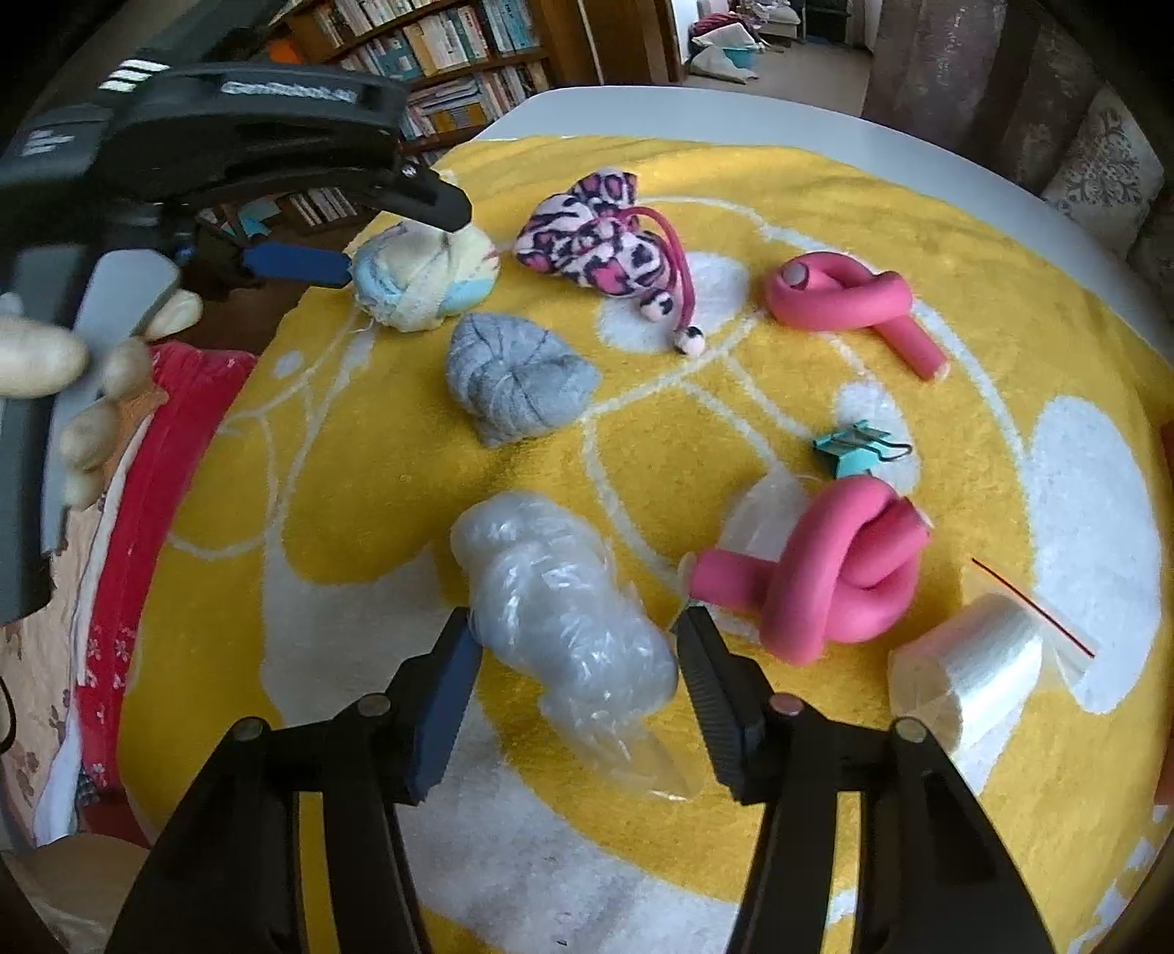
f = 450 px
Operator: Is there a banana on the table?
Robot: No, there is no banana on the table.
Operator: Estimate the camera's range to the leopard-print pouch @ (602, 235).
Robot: 16.1 centimeters
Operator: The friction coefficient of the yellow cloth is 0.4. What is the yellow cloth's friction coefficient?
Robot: The yellow cloth's friction coefficient is 0.4.
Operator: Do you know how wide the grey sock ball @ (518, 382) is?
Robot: 4.2 centimeters
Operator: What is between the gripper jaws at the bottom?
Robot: crumpled clear plastic
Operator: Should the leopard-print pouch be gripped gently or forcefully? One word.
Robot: Gently
